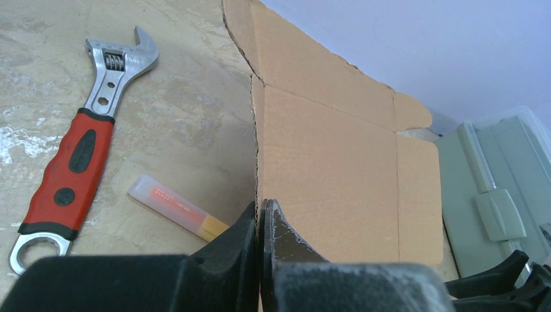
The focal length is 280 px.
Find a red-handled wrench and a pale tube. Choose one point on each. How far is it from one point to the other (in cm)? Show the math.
Red-handled wrench: pixel (78, 143), depth ≈ 22.8 cm
Pale tube: pixel (172, 207), depth ≈ 25.7 cm
Gap across the image ≈ 8.9 cm
Depth gap = 25.7 - 22.8 = 2.9 cm
Straight-line distance = √(gap across the image² + depth gap²) = √(8.9² + 2.9²) = 9.4 cm
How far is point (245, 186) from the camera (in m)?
0.33
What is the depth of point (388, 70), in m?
0.63
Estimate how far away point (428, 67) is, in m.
0.62
